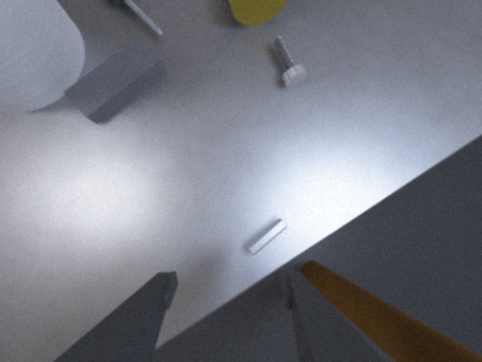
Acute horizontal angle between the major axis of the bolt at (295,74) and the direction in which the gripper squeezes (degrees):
68
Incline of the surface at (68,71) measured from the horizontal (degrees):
88
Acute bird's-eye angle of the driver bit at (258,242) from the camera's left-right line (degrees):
39
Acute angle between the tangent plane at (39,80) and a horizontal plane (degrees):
88
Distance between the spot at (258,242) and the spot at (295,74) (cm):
13.8
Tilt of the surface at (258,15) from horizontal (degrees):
90
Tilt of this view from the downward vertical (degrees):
8
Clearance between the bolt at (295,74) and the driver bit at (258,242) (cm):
11.3
